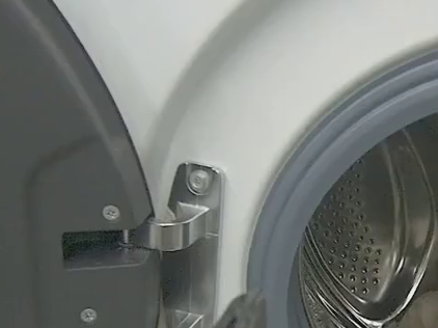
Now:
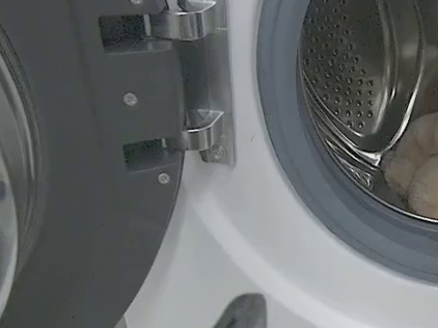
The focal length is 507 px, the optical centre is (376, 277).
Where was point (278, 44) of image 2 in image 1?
[273, 254]
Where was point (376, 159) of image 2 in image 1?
[376, 327]
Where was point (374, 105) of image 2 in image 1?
[380, 273]
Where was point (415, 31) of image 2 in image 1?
[427, 209]
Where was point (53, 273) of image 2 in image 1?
out of view
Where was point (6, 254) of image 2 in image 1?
out of view
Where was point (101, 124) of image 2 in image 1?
out of view
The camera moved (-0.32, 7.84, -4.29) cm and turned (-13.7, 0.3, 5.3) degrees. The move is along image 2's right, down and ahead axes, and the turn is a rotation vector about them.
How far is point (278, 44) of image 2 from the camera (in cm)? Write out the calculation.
Match in image 1: (273, 254)
Lens distortion: small
With the camera's turn undone = (273, 254) rotated by (13.7, -0.3, -5.3) degrees = (259, 139)
Disparity in y = 139 - 44 = 95 px
Pixels from centre = 139 - 277 = -138 px
Depth = (focal length × move down - pixels from centre × move ahead) / disparity = (507 × 7.84 - (-138) × (-4.29)) / 95 = (3974.88 - 592.02) / 95 = 3382.86 / 95 = 35.6 cm
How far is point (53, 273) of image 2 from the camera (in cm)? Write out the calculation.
Match in image 1: out of view, so can't triangulate
Depth ≈ 33.0 cm
